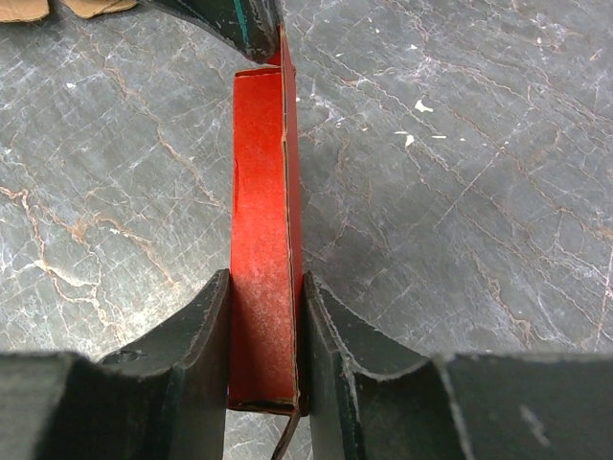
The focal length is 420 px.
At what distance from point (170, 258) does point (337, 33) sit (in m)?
0.183

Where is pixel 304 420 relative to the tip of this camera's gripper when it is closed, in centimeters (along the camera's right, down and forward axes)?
(1.3, 7.3, 4.7)

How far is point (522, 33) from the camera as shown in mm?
276

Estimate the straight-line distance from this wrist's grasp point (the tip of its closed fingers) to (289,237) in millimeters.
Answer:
19

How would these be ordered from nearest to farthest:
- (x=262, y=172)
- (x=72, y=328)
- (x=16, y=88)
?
(x=262, y=172)
(x=72, y=328)
(x=16, y=88)

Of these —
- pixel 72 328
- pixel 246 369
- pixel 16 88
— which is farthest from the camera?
pixel 16 88

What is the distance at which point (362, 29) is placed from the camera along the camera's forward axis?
27.8 centimetres

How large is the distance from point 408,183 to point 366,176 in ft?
0.078

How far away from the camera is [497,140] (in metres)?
0.249

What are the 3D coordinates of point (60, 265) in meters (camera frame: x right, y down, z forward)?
(-0.137, 0.020, 0.220)

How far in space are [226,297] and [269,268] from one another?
2.2 cm

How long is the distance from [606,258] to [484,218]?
2.45 inches

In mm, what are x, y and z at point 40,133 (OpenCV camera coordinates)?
(-170, -61, 249)

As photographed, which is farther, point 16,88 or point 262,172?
point 16,88

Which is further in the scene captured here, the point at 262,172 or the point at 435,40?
the point at 435,40

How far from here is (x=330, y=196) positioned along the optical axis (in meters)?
0.235

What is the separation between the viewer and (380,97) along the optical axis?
0.849ft

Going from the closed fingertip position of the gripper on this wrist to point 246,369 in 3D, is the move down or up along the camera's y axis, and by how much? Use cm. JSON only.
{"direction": "down", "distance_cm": 2.6}

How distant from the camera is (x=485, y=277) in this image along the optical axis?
22.0 centimetres

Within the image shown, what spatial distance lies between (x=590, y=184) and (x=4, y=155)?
34.6 cm

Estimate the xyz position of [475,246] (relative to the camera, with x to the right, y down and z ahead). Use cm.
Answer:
(8.9, 0.9, 22.6)

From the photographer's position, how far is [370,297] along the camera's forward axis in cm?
21.6

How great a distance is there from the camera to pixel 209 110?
10.05 inches

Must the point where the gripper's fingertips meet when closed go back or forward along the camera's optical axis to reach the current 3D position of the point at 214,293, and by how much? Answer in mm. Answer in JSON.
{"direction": "back", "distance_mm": 33}

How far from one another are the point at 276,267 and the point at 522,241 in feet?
0.502

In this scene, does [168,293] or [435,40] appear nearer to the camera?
[168,293]

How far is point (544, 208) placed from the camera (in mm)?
234
